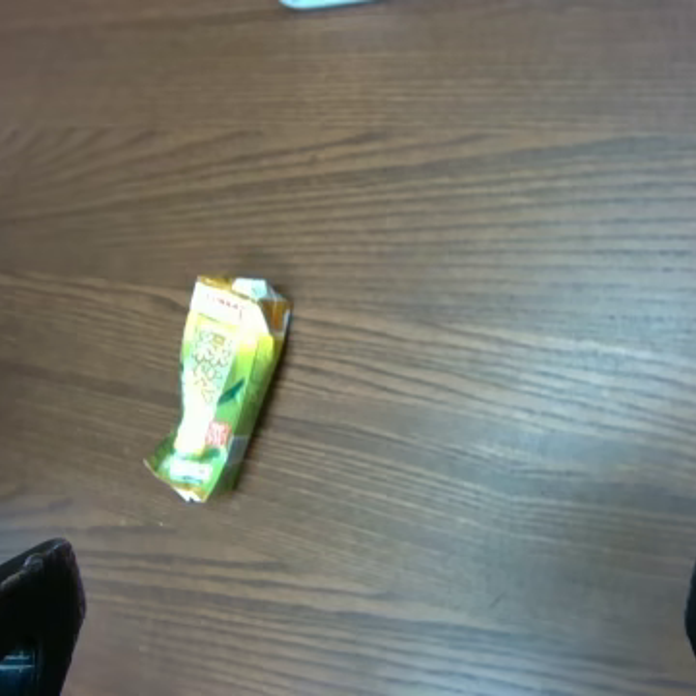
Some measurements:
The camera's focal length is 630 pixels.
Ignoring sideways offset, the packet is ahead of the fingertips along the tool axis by 10.3 inches.
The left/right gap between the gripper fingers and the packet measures 3.9 inches to the left.
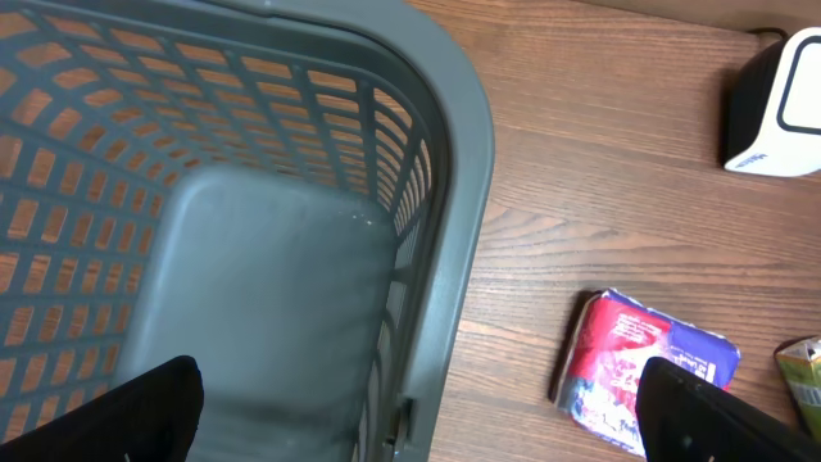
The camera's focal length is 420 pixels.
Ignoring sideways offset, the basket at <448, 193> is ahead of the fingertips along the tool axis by 2.8 inches.
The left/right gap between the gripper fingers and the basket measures 0.5 inches to the right.
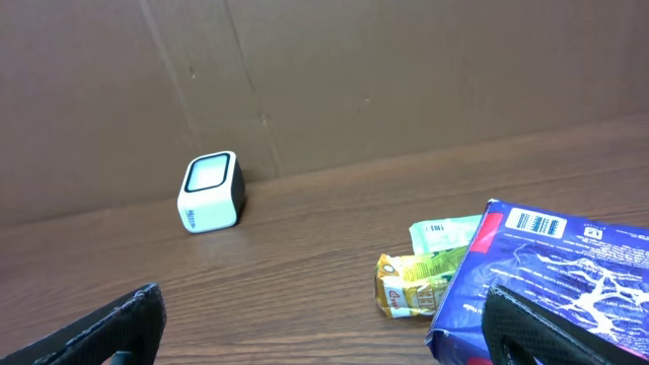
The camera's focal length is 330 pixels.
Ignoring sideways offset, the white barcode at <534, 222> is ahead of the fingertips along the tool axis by 4.6 inches.
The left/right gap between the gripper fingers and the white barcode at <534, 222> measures 5.6 inches to the right.
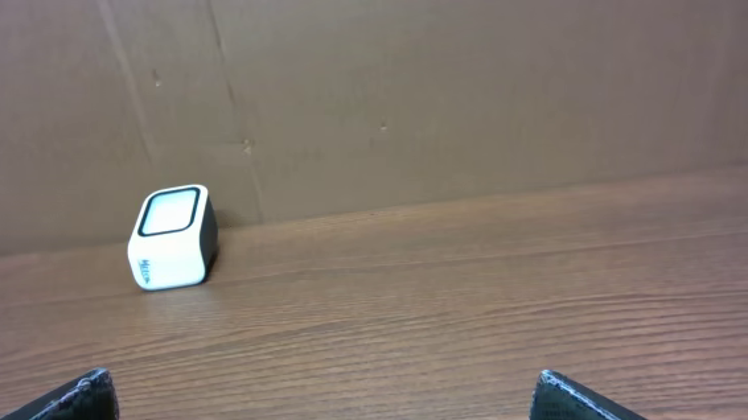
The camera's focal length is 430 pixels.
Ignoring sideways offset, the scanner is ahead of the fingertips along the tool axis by 15.2 inches.
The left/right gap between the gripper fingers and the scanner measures 7.1 inches to the left.
